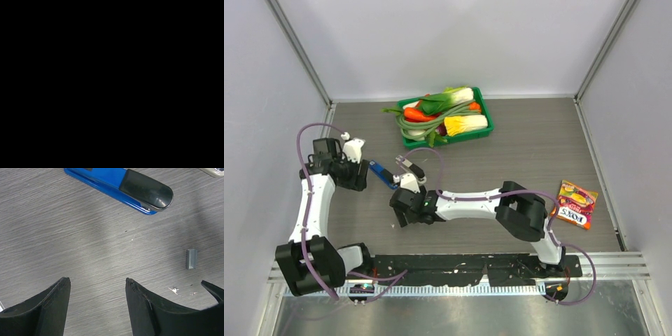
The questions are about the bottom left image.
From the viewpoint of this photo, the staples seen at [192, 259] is twenty-six centimetres away.
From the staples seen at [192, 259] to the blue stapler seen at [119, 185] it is eighteen centimetres.
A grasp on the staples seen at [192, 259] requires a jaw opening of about two centimetres.
